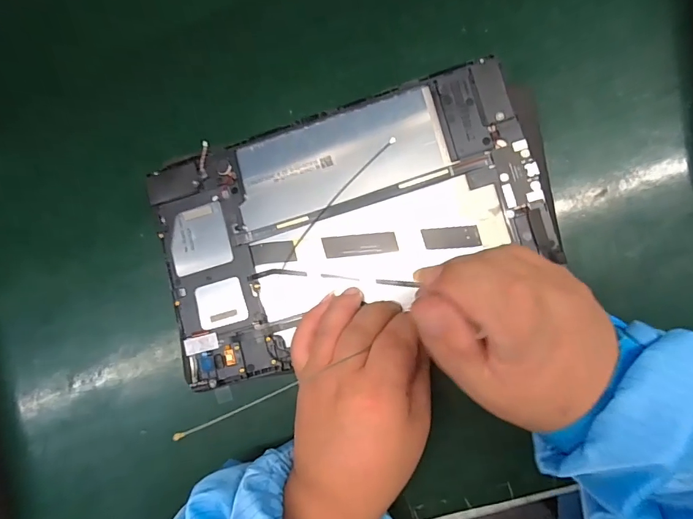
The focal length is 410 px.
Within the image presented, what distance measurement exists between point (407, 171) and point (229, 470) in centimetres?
19.6

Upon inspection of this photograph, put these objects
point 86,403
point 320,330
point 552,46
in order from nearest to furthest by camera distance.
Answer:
1. point 320,330
2. point 552,46
3. point 86,403

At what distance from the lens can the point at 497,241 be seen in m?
0.24

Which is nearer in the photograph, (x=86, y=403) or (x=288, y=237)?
(x=288, y=237)

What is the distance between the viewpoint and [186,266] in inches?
11.01

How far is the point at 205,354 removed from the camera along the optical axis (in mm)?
271

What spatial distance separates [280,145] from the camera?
27.0 centimetres

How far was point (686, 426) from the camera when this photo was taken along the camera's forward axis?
0.498 ft

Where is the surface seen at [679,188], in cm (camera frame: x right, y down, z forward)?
(20.3, -4.3, 24.4)

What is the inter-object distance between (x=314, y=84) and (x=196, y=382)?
21.9 cm

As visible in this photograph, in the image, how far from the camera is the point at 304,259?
26.5 centimetres

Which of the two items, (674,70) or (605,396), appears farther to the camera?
(674,70)

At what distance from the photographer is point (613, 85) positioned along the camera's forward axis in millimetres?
252

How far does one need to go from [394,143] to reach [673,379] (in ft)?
0.60

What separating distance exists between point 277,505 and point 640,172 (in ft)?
0.93

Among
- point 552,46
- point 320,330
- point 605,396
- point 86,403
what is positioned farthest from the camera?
point 86,403

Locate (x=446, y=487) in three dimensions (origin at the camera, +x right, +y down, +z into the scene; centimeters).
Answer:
(6.5, 14.7, 26.5)

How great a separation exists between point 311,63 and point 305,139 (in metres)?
0.07

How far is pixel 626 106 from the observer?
0.825 ft

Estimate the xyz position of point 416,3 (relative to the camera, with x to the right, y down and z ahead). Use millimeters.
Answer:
(49, -178, 285)

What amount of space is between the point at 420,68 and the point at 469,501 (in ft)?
0.94

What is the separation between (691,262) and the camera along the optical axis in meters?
0.24
